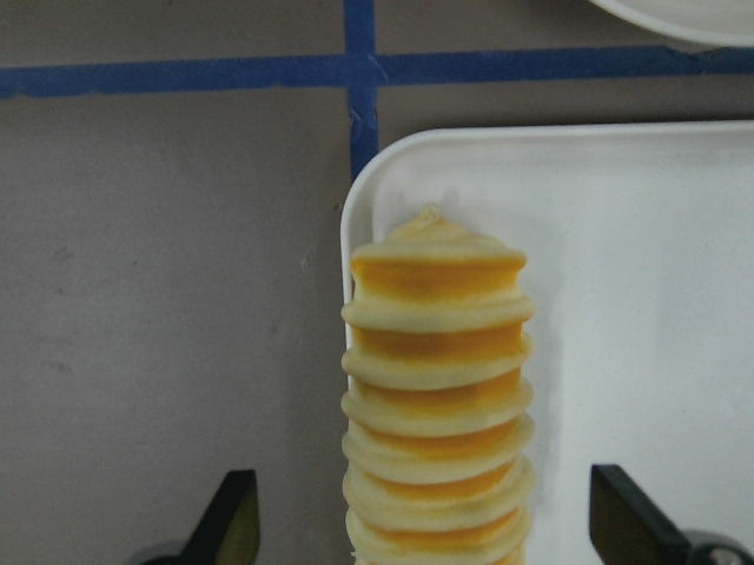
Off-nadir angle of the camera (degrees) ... 16
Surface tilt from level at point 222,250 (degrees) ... 0
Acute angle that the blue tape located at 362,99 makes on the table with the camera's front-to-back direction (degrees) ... 2
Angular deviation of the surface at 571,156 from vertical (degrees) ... 87
